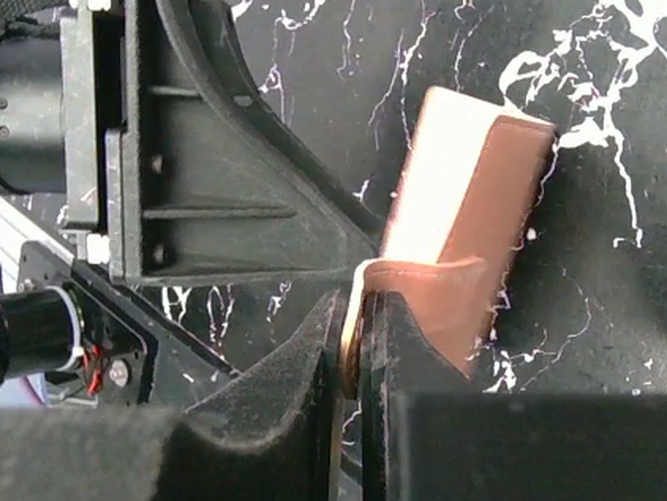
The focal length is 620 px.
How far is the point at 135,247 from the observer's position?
0.203 metres

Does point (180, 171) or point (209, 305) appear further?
point (209, 305)

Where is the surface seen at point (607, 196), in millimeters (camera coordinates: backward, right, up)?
(-227, 104, 20)

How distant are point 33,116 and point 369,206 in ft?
0.491

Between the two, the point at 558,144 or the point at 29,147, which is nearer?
the point at 29,147

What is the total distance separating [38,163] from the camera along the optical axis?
8.71 inches

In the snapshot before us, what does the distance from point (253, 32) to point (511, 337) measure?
0.724ft

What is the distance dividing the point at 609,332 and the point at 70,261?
1.405 feet

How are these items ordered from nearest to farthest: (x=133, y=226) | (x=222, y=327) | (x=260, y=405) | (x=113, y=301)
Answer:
(x=260, y=405)
(x=133, y=226)
(x=222, y=327)
(x=113, y=301)

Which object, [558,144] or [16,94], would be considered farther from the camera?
[558,144]

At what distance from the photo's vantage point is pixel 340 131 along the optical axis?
0.314 metres

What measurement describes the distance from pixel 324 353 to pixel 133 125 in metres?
0.116

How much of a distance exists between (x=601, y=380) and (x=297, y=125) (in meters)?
0.197

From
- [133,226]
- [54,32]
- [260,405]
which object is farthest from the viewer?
[54,32]

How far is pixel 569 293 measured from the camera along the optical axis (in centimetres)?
24.0

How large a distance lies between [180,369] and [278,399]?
359 mm

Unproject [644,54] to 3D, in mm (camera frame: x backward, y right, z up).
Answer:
(-214, 113, 72)

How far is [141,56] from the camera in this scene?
19.2 centimetres

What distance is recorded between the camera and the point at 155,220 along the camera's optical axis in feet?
0.685

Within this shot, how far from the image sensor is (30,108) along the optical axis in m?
0.213

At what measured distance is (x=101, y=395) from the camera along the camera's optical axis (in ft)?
1.605

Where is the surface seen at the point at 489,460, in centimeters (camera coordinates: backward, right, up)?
(-3.4, 0.9, -1.1)

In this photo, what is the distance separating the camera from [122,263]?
0.670 ft
